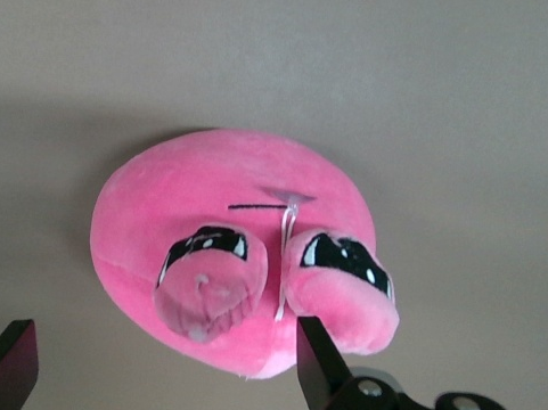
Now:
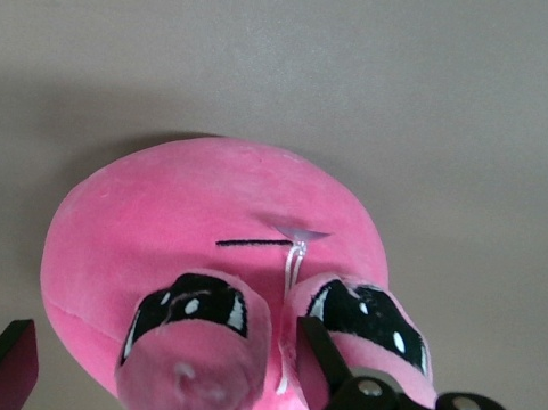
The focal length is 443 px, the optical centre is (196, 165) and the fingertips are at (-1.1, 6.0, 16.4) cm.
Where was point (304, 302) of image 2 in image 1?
[299, 248]
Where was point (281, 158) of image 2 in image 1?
[283, 144]
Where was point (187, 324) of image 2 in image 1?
[204, 252]
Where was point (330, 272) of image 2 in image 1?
[319, 228]
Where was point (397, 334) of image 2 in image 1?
[369, 270]
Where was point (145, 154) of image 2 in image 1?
[172, 142]
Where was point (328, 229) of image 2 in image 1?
[318, 197]
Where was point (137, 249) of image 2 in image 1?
[167, 213]
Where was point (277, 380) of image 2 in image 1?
[275, 309]
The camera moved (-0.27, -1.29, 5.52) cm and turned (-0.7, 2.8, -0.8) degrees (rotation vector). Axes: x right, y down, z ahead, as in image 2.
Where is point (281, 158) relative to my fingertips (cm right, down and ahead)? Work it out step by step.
In image 1: (283, 144)
Lens distortion: small
Corrected for the turn = (283, 144) rotated by (0.7, -2.8, 0.8) degrees = (261, 140)
Shift in x = 261 − 281 = -20 px
Pixels from centre = 261 − 196 = 65 px
Depth = (focal length × move right − pixels from centre × move ahead) / shift = (443 × (-0.27) − 65 × 5.52) / (-20) = (-119.61 − 358.8) / (-20) = -478.41 / (-20) = 23.9 cm
Right of the camera = (x − centre x) × depth / focal length = (281 − 196) × 23.9 / 443 = 4.6 cm
Down from the camera = (y − centre y) × depth / focal length = (158 − 165) × 23.9 / 443 = -0.4 cm
From the fingertips = (right, down, depth) − fingertips = (4.6, -0.4, 23.9) − (-1.1, 6.0, 16.4) = (5.7, -6.4, 7.5) cm
Between the fingers? no
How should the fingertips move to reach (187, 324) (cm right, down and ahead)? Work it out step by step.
In image 1: (204, 252)
Lens distortion: small
Corrected for the turn = (204, 252) rotated by (0.7, -2.8, 0.8) degrees = (181, 246)
Shift in y = 246 − 324 = -78 px
Pixels from centre = 246 − 165 = 81 px
Depth = (focal length × move down − pixels from centre × move ahead) / shift = (443 × (-1.29) − 81 × 5.52) / (-78) = (-571.47 − 447.12) / (-78) = -1018.59 / (-78) = 13.1 cm
Right of the camera = (x − centre x) × depth / focal length = (187 − 196) × 13.1 / 443 = -0.3 cm
Down from the camera = (y − centre y) × depth / focal length = (324 − 165) × 13.1 / 443 = 4.7 cm
From the fingertips = (right, down, depth) − fingertips = (-0.3, 4.7, 13.1) − (-1.1, 6.0, 16.4) = (0.8, -1.3, -3.3) cm
Between the fingers? maybe
